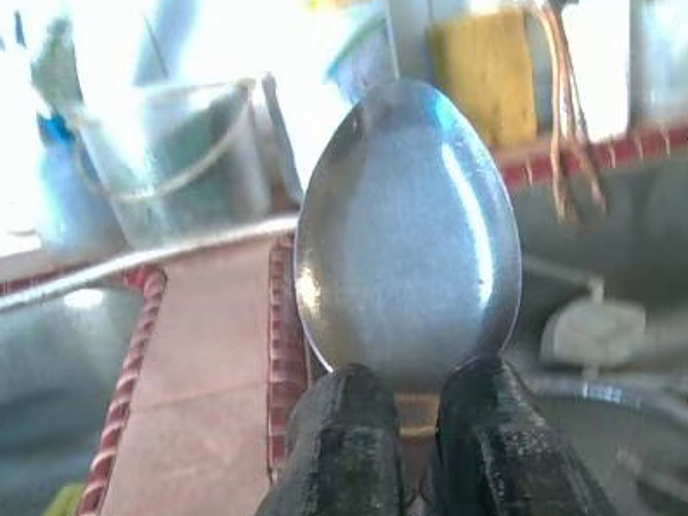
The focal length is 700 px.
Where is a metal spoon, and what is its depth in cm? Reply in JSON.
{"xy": [404, 234], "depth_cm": 11.5}
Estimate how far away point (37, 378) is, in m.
0.482
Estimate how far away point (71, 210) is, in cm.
45.9
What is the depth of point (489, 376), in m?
0.093
